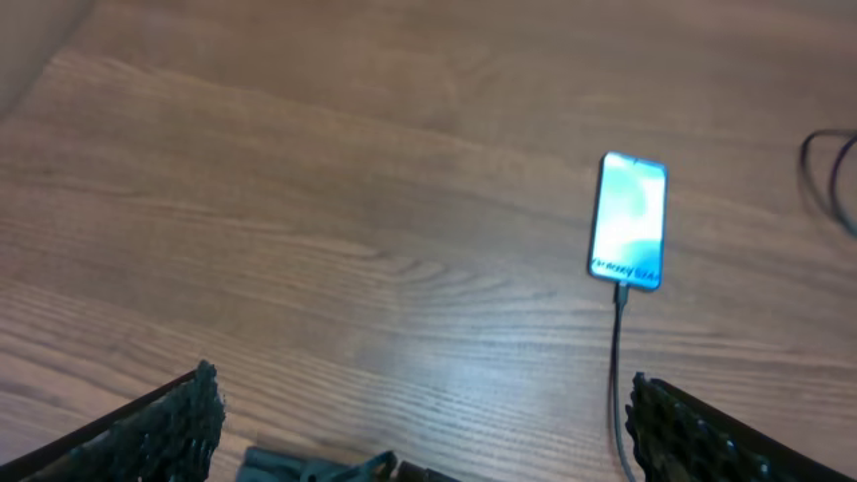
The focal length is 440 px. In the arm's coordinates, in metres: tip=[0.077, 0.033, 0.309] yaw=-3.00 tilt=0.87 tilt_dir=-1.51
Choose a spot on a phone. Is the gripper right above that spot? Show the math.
Phone: at (626, 249)
Going straight down, the gripper lands at: (396, 421)
Error right in the image ≈ 0.241 m
Error up in the image ≈ 0.173 m
Image right, in the arm's axes = (cos(yaw), sin(yaw)) = (cos(-3.00), sin(-3.00)) = (-0.990, -0.141)
Image up, in the arm's axes = (-sin(yaw), cos(yaw)) = (0.141, -0.990)
Move = error right × image right + error up × image up = 0.241 × (-0.990, -0.141) + 0.173 × (0.141, -0.990) = (-0.214, -0.205) m
Goal = tip + move = (0.077, 0.033) + (-0.214, -0.205) = (-0.137, -0.172) m
Length of the move = √((-0.214)² + (-0.205)²) = 0.296 m
Lined up (within 0.02 m)? 0.296 ≥ 0.02, so no
